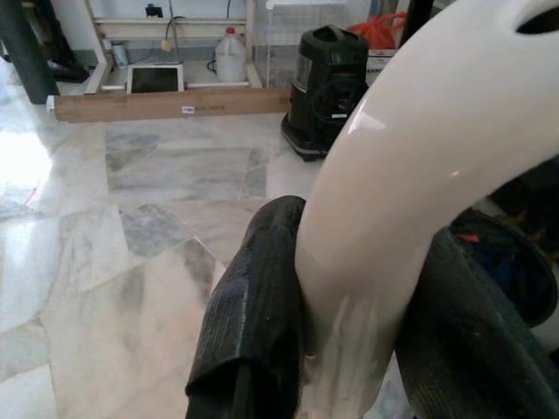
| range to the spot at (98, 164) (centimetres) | 121.0 |
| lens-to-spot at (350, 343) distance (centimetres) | 6.6 |
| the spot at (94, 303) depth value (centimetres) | 84.3 |
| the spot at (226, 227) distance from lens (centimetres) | 103.5 |
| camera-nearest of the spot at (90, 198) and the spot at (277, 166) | spot at (90, 198) |
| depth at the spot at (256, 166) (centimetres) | 124.9 |
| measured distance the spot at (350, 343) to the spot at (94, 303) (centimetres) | 92.5 |
